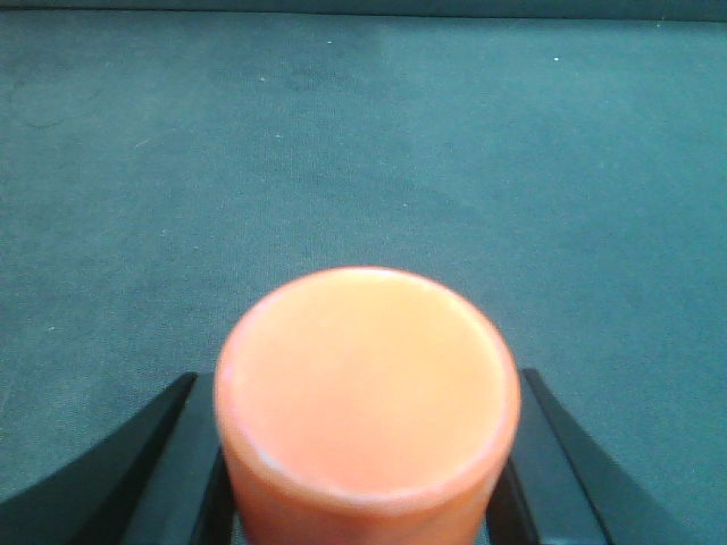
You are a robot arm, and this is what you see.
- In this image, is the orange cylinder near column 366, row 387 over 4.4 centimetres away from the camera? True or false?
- True.
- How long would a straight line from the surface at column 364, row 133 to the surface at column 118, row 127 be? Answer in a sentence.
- Between the surface at column 364, row 133 and the surface at column 118, row 127, the distance is 27.3 centimetres.
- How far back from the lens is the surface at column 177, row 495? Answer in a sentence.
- The depth of the surface at column 177, row 495 is 8.1 centimetres.
